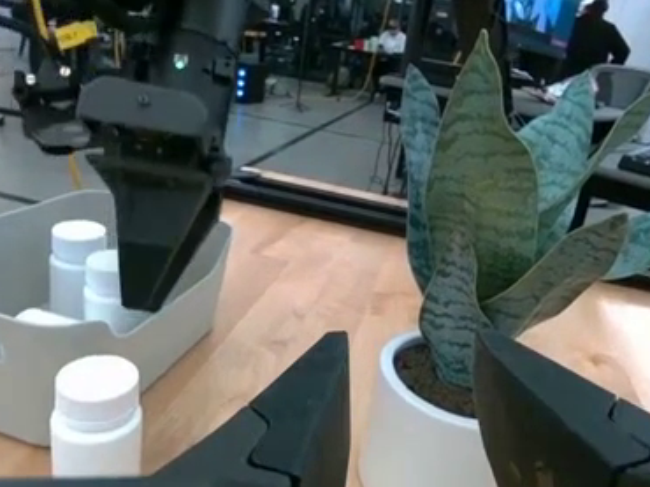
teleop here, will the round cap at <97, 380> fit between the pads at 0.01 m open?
no
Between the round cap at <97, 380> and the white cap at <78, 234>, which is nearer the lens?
the round cap
